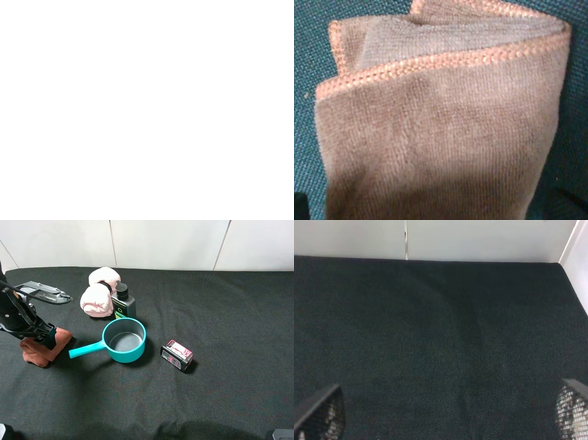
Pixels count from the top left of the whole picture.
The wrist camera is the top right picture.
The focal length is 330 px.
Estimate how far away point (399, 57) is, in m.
0.11
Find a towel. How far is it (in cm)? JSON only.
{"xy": [440, 153], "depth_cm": 11.9}
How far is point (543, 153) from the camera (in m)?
0.12
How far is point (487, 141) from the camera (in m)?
0.12
